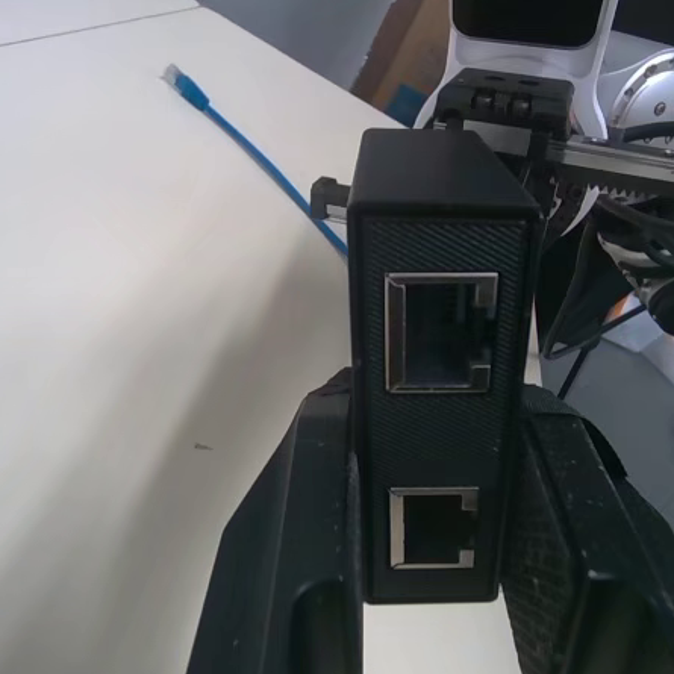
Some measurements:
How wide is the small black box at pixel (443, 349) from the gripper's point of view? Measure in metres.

Approx. 0.021 metres

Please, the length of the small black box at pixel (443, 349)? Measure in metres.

Approx. 0.073 metres

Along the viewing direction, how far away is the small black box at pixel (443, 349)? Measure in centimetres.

Approx. 7.2 centimetres

